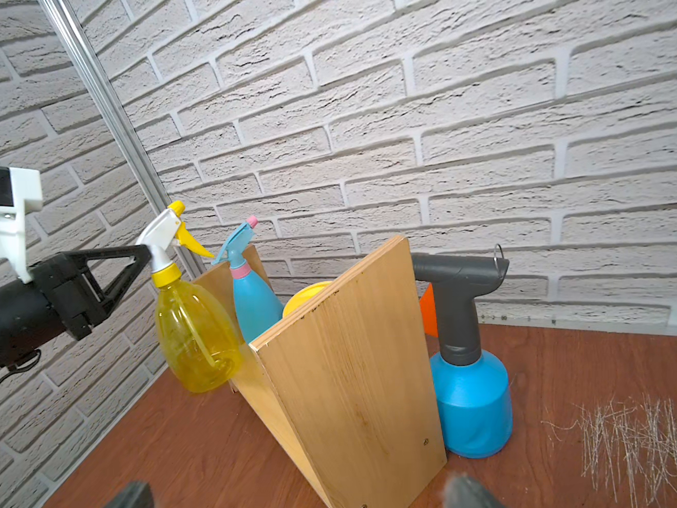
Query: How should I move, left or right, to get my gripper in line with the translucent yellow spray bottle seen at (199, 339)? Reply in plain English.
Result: Relative to the gripper, the translucent yellow spray bottle seen at (199, 339) is on the left.
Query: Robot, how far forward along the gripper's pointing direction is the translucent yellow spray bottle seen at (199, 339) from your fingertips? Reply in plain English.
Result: The forward distance from the fingertips along the gripper's pointing direction to the translucent yellow spray bottle seen at (199, 339) is 26.5 cm.
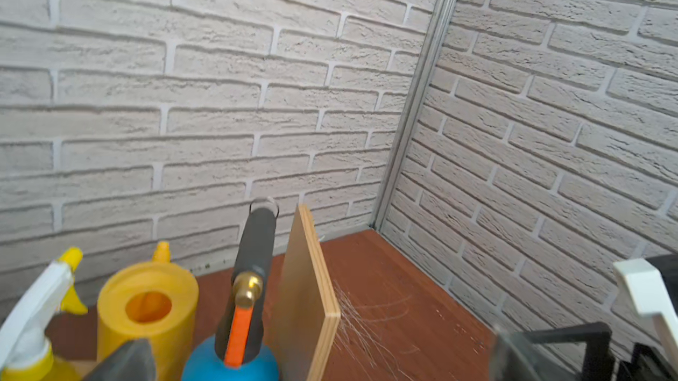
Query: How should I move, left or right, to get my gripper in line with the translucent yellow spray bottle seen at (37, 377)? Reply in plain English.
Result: Relative to the gripper, the translucent yellow spray bottle seen at (37, 377) is on the left.
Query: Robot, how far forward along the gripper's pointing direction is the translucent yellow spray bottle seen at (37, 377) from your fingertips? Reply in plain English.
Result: The forward distance from the fingertips along the gripper's pointing direction to the translucent yellow spray bottle seen at (37, 377) is 10.6 cm.
